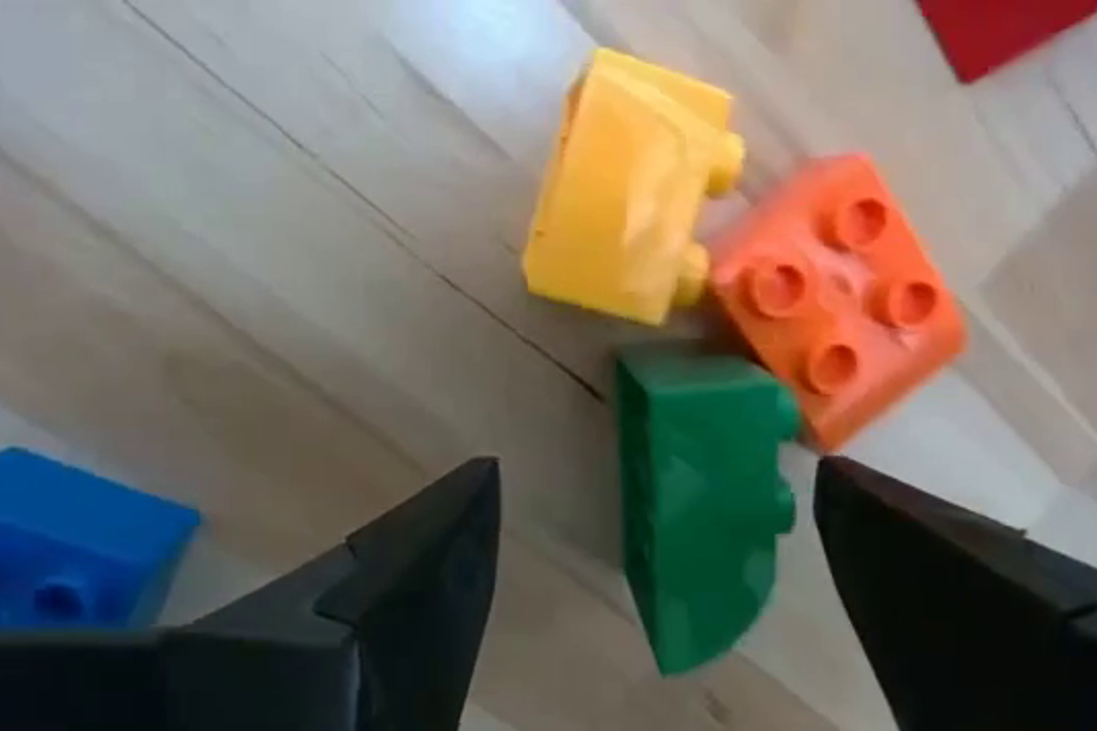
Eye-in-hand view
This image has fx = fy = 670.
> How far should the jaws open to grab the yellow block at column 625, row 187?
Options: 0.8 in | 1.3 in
0.8 in
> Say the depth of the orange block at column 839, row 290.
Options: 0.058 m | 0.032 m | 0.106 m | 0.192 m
0.106 m
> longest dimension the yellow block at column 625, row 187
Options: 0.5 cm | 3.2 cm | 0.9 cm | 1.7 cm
3.2 cm
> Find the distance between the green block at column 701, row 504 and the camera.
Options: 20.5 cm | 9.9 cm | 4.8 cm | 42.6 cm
9.9 cm
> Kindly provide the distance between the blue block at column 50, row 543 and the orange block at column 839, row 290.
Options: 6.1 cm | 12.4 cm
12.4 cm
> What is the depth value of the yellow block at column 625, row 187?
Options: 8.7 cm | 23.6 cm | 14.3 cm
8.7 cm
